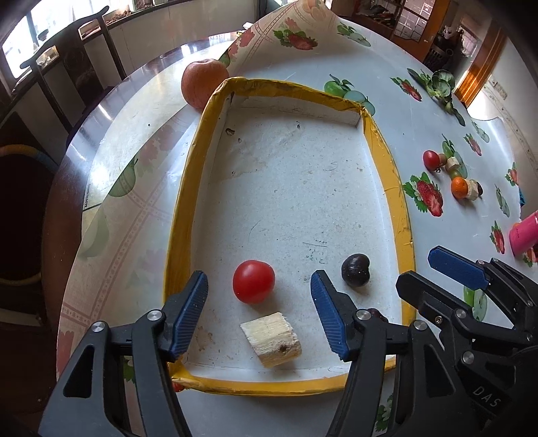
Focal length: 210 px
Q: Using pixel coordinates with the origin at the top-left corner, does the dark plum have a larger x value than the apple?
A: Yes.
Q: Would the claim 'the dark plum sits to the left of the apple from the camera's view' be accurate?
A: No.
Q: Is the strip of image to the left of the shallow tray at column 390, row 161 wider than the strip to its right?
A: Yes.
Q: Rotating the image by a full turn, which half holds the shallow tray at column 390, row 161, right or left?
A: Right.
